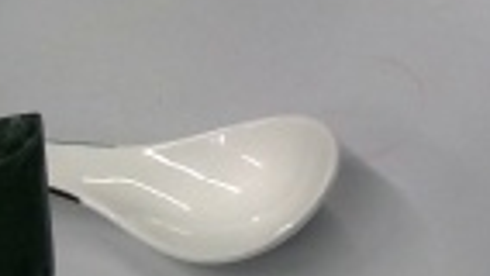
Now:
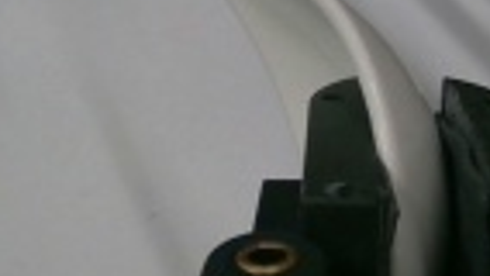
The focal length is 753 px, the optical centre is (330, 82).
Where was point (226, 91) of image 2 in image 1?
[209, 7]
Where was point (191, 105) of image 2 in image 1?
[180, 22]
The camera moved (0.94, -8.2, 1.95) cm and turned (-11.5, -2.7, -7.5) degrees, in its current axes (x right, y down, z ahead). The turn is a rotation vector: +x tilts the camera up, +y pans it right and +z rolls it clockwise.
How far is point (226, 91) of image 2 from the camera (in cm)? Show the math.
In image 1: (209, 7)
Lens distortion: small
Corrected for the turn = (209, 7) rotated by (11.5, 2.7, 7.5) degrees = (262, -163)
Parallax in y = -163 − 91 = -254 px
Pixels from centre = -163 − 82 = -245 px
Depth = (focal length × move down − pixels from centre × move ahead) ÷ parallax = (753 × (-8.2) − (-245) × 1.95) ÷ (-254) = (-6174.6 − (-477.75)) ÷ (-254) = -5696.85 ÷ (-254) = 22.4 cm
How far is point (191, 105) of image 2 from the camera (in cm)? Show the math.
In image 1: (180, 22)
Lens distortion: small
Corrected for the turn = (180, 22) rotated by (11.5, 2.7, 7.5) degrees = (231, -151)
Parallax in y = -151 − 105 = -256 px
Pixels from centre = -151 − 82 = -233 px
Depth = (focal length × move down − pixels from centre × move ahead) ÷ parallax = (753 × (-8.2) − (-233) × 1.95) ÷ (-256) = (-6174.6 − (-454.35)) ÷ (-256) = -5720.25 ÷ (-256) = 22.3 cm
